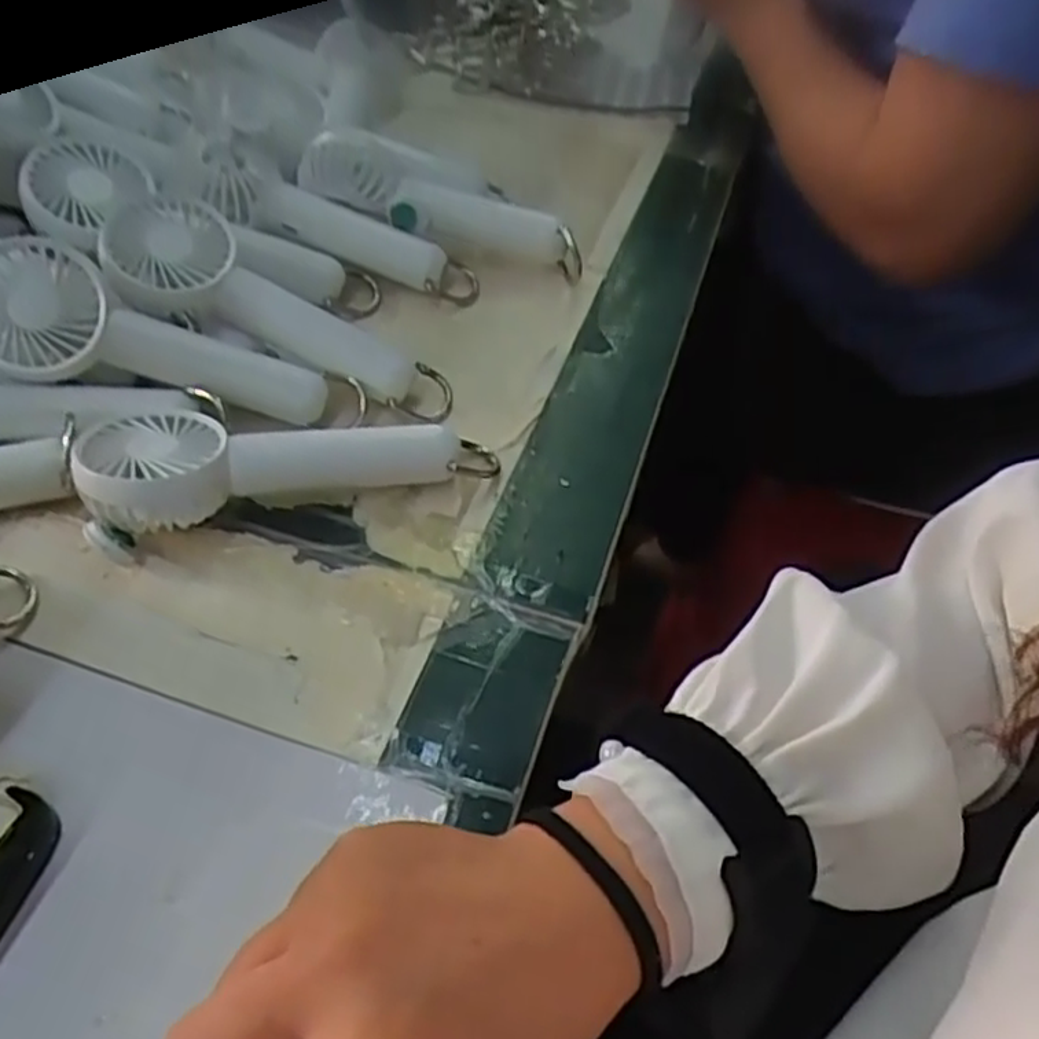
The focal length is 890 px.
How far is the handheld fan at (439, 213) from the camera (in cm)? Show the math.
Edge pixels: (304, 151), (581, 256)
Physical size ≈ 15.8 cm
Size in the image = √((581 - 304)² + (256 - 151)²) = 296 px
Distance = focal length × physical size / size in the image = 890 × 15.8 / 296 = 47.5 cm
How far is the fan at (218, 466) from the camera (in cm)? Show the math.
Edge pixels: (76, 493), (473, 447)
Physical size ≈ 16.5 cm
Size in the image = √((473 - 76)² + (493 - 447)²) = 400 px
Distance = focal length × physical size / size in the image = 890 × 16.5 / 400 = 36.7 cm
